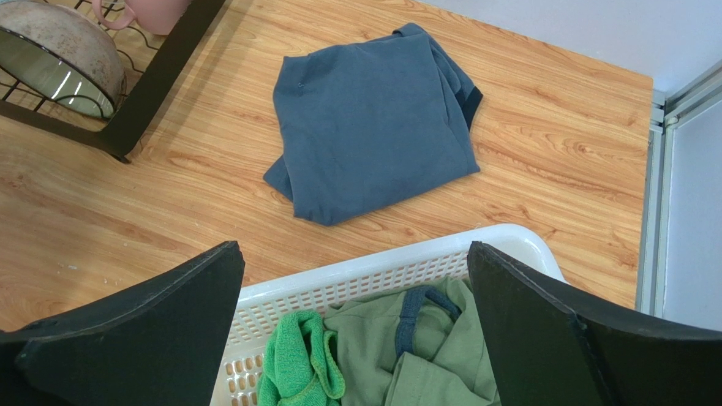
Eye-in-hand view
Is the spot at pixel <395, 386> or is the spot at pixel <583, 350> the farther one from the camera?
The spot at pixel <395, 386>

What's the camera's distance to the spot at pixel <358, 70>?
47 centimetres

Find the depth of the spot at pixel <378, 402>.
34 centimetres

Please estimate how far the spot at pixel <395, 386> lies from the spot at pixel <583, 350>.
29 centimetres

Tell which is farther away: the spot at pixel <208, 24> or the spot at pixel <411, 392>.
The spot at pixel <208, 24>

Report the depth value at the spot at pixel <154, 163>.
45 centimetres

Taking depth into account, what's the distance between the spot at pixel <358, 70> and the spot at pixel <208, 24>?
20 centimetres

